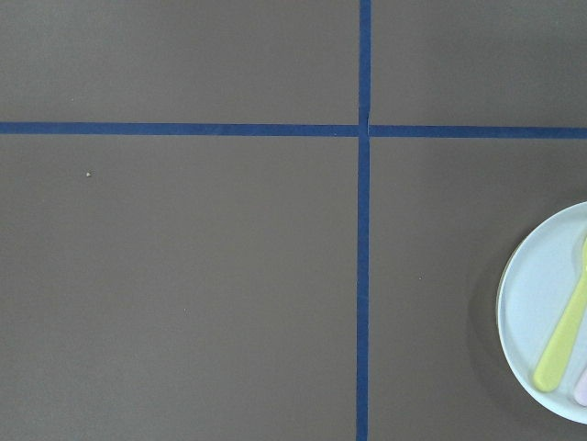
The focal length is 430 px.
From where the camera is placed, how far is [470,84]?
36.3 centimetres

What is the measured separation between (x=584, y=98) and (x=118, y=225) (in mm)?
414

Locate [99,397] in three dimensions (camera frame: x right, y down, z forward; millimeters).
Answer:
(-167, 151, 367)

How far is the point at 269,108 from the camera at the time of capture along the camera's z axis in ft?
1.190

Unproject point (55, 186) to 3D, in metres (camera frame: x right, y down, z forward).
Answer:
(-0.203, -0.031, 0.363)

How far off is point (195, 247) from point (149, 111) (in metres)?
0.122

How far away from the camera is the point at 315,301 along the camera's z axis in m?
0.366

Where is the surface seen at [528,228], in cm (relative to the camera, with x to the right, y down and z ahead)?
(20.3, 0.5, 36.6)

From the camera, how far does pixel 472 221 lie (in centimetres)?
36.6

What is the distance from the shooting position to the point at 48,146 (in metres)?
0.363

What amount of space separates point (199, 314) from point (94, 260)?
0.101 meters

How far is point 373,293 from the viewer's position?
1.202 ft

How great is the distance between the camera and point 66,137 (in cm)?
36.3

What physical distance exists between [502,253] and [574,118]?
13.1 centimetres

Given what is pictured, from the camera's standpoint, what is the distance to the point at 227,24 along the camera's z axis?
14.21 inches

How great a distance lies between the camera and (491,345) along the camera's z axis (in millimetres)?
369

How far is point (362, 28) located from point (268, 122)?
0.370 ft

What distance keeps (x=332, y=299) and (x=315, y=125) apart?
0.150 m
